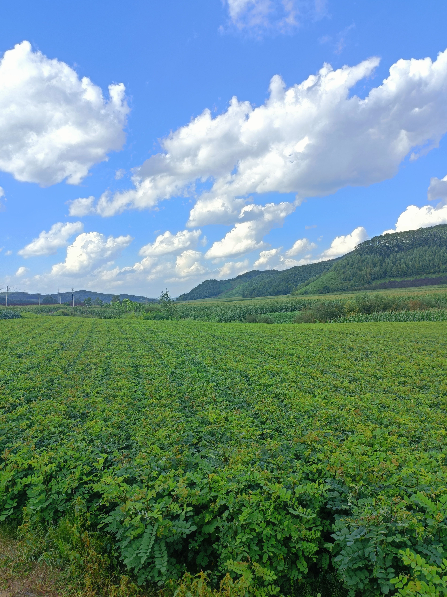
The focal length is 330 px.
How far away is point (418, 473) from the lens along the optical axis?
4.22 m

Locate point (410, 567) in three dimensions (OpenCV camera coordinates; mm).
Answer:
(1780, 2563, 3159)

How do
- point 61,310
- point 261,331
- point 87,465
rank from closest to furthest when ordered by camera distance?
point 87,465 → point 261,331 → point 61,310

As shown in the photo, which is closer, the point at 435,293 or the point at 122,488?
the point at 122,488

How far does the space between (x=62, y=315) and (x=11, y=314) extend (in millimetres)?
16817

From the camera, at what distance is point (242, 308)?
58.2 metres

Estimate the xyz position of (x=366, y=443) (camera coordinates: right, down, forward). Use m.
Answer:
(2.35, 2.39, 5.44)

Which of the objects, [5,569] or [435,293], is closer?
[5,569]

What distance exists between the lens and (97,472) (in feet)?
15.0

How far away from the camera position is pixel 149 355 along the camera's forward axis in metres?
13.9

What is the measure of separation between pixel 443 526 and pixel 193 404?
5262mm

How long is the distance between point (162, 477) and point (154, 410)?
2.97 m

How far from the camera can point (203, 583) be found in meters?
3.22

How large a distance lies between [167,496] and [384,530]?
2.30 m

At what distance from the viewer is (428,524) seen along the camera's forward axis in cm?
324

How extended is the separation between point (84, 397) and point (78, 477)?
3.89 metres

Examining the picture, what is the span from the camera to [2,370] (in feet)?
34.9

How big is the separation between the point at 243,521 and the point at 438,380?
8.26 metres

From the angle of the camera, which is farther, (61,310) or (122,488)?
(61,310)

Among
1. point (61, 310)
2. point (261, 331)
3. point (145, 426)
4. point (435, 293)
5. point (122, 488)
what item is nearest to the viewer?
point (122, 488)

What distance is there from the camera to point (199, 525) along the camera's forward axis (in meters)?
3.86

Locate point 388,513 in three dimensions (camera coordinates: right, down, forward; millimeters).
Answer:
(1654, 2168, 3333)

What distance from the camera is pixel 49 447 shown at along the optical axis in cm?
538
